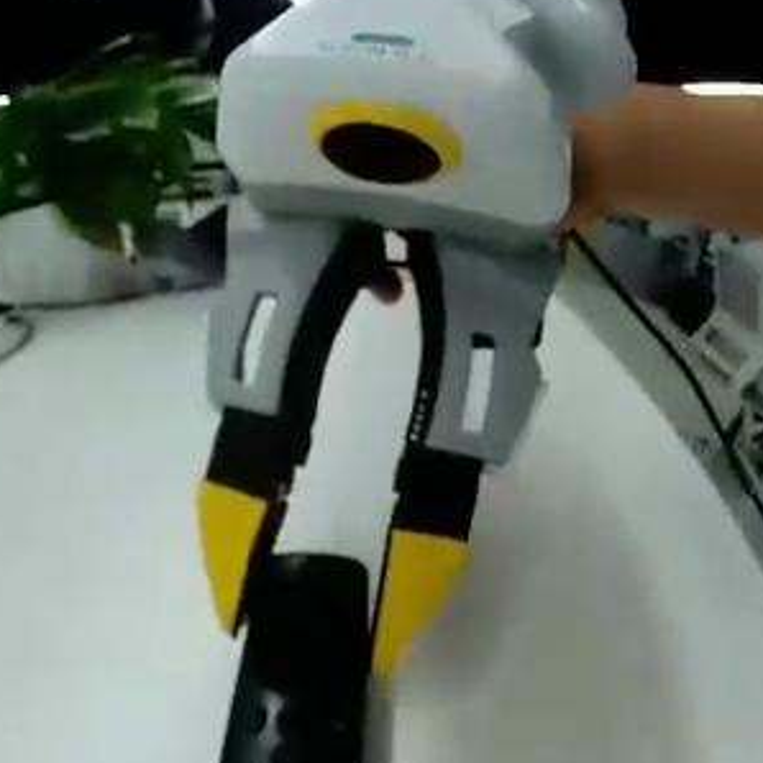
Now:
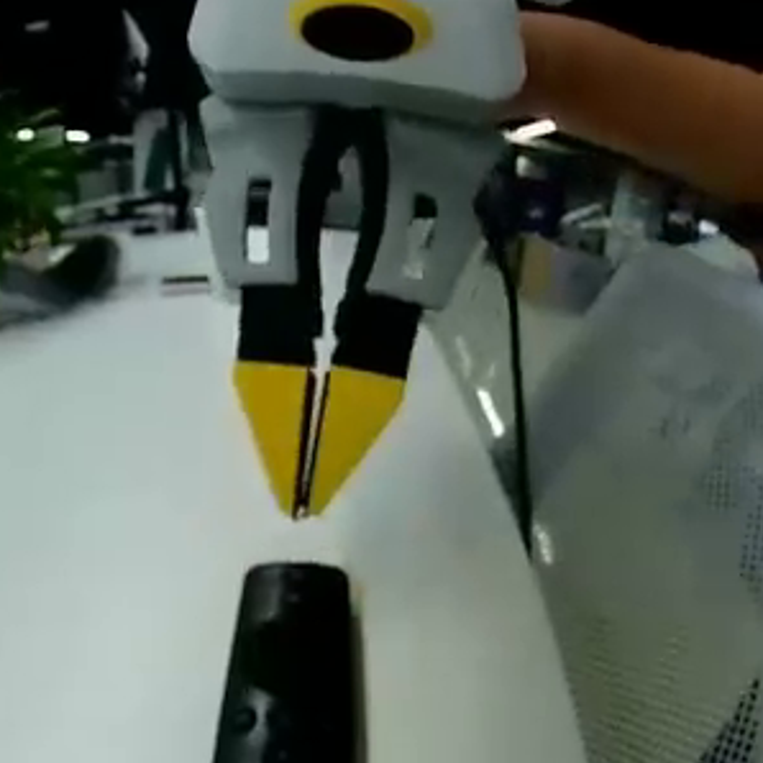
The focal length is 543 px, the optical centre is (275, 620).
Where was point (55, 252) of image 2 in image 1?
[189, 216]
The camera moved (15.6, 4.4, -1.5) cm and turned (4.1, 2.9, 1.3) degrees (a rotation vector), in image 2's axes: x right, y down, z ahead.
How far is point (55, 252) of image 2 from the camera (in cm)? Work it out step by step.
Same point in image 1: (189, 216)
Lens distortion: too large to triangulate
Depth ≈ 54.3 cm
